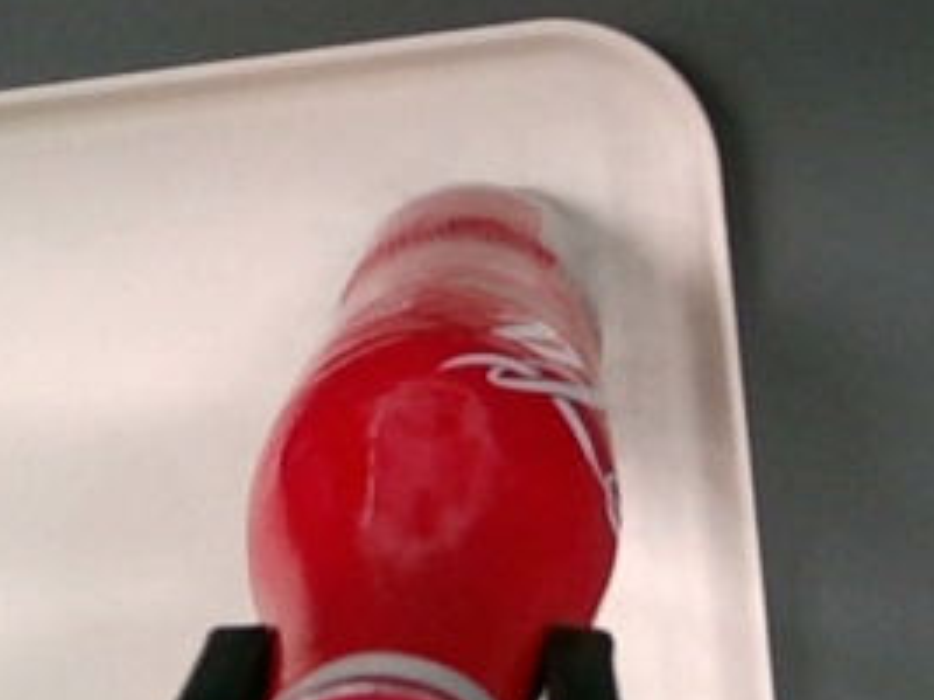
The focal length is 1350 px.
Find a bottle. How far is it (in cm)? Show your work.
Location: (432, 505)
Edges: (257, 591), (544, 639)
Apparent size = √((544 − 257)² + (639 − 591)²) = 291 px
True size ≈ 3.4 cm
Depth = focal length × true size / apparent size = 1350 × 3.4 / 291 = 15.8 cm
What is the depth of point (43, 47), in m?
0.313
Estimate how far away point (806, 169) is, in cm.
29.3
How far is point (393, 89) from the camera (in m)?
0.301
